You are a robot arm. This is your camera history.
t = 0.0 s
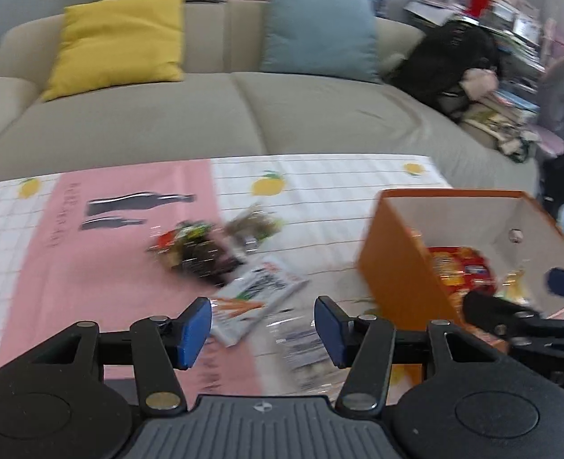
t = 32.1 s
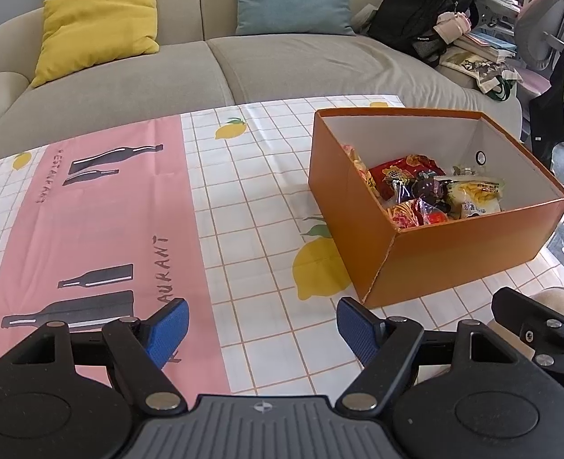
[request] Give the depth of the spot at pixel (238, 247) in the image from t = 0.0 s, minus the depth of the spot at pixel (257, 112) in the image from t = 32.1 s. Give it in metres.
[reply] -0.197 m
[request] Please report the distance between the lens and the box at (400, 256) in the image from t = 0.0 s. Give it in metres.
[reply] 0.329 m
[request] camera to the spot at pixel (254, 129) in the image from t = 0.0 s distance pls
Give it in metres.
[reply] 0.736 m
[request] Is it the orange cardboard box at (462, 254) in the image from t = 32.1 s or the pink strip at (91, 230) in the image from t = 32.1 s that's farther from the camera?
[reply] the pink strip
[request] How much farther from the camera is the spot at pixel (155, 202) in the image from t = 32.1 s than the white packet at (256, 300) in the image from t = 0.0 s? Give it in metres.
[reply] 0.074 m
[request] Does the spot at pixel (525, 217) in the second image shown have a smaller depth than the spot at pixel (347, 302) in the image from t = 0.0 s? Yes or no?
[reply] yes
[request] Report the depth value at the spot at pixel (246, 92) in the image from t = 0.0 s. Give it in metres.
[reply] 0.903 m
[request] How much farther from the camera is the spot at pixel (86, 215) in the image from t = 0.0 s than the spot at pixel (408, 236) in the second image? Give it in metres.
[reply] 0.186 m
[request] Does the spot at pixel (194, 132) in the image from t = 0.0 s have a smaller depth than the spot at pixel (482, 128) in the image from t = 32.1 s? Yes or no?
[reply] no
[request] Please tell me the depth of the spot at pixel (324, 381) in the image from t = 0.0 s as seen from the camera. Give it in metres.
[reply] 0.300 m
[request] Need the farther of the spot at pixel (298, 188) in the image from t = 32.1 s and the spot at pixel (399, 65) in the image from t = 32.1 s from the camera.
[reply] the spot at pixel (399, 65) in the image from t = 32.1 s
